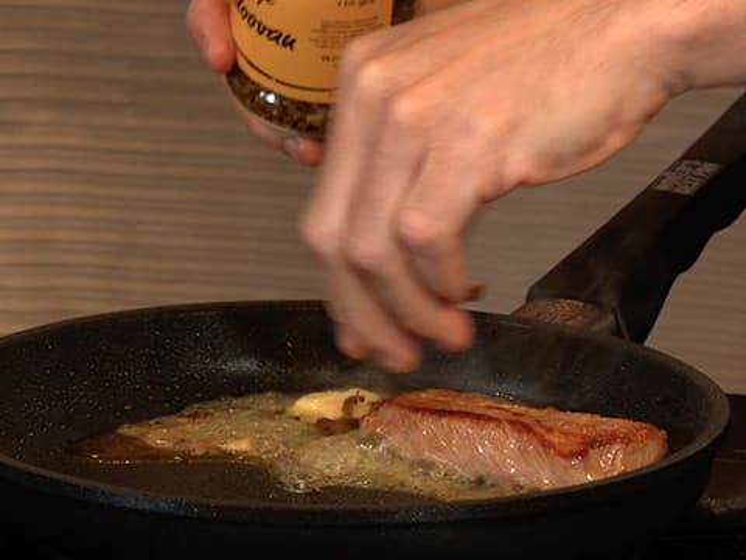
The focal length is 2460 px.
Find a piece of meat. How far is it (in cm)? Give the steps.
Location: (513, 439)
Edges: (361, 423), (662, 455)
Size in the image = √((662 - 361)² + (455 - 423)²) = 303 px
Actual size ≈ 11.0 cm
Distance = focal length × actual size / size in the image = 2460 × 11.0 / 303 = 89.3 cm
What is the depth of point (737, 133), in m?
1.062
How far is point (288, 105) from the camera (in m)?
0.830
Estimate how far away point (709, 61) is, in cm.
76.6
